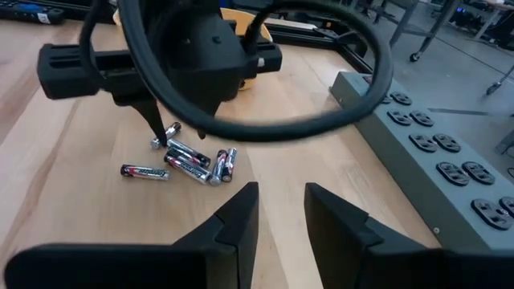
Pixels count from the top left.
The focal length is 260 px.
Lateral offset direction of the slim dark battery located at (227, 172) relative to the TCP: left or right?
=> Left
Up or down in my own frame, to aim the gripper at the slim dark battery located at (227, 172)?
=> Down
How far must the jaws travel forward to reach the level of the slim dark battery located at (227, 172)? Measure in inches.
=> 5.4 in
